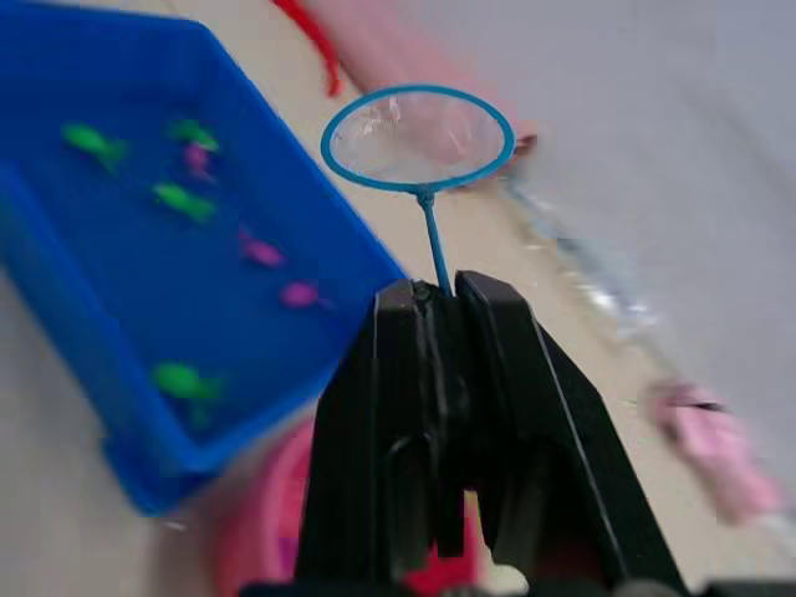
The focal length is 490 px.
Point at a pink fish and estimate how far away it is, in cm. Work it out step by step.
Pixel: (255, 249)
Endpoints: (238, 239), (279, 264)
Span in pixels = sqrt((279 - 238)**2 + (264 - 239)**2) = 48 px
Real span ~ 3.1 cm
Depth = focal length * real span / span in pixels = 490 * 3.1 / 48 = 31.6 cm
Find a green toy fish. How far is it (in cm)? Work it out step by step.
Pixel: (108, 152)
Endpoints: (70, 124), (121, 160)
Span in pixels = sqrt((121 - 70)**2 + (160 - 124)**2) = 62 px
Real span ~ 3.7 cm
Depth = focal length * real span / span in pixels = 490 * 3.7 / 62 = 29.2 cm
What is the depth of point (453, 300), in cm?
8.2
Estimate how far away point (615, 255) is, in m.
0.60
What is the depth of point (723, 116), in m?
0.51
